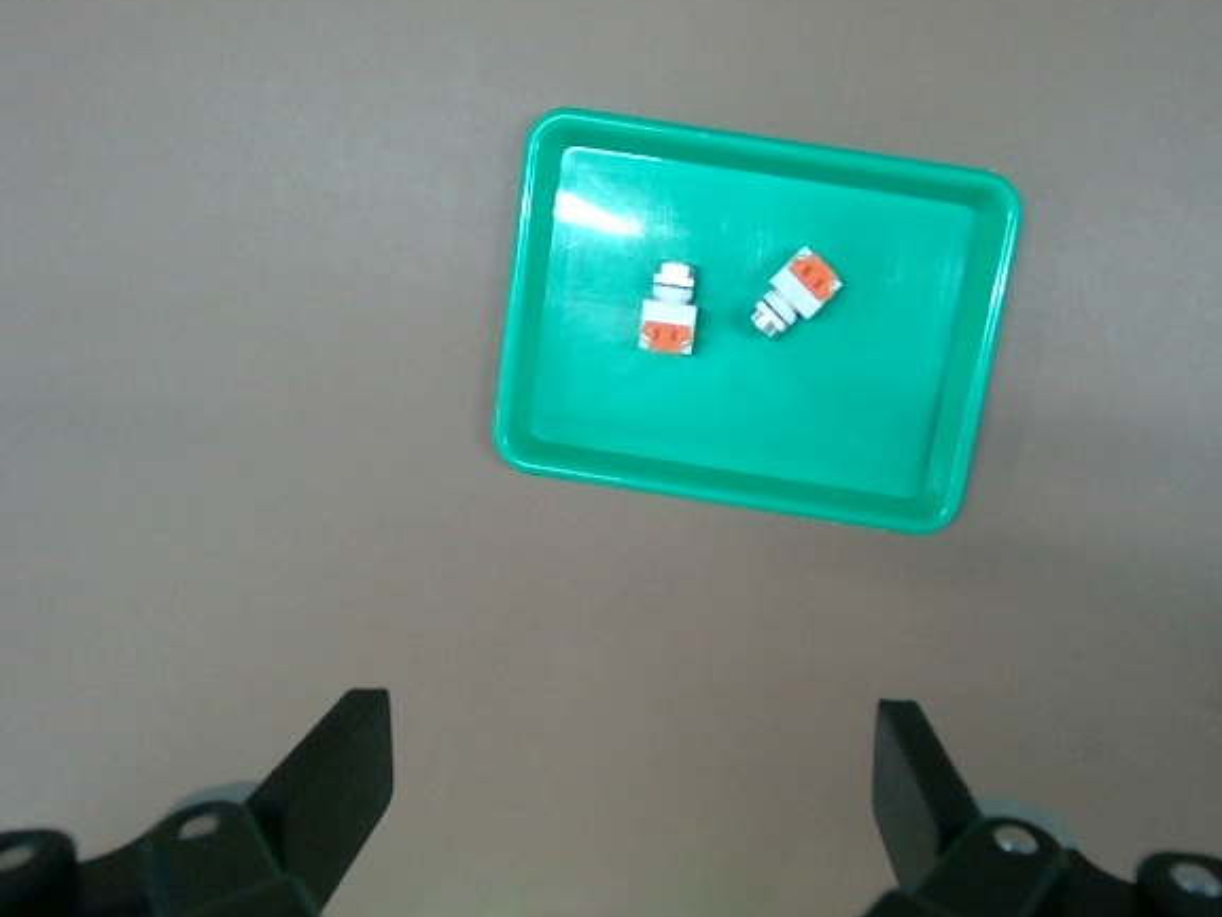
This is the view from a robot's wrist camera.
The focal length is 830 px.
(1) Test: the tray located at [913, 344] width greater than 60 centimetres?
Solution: No.
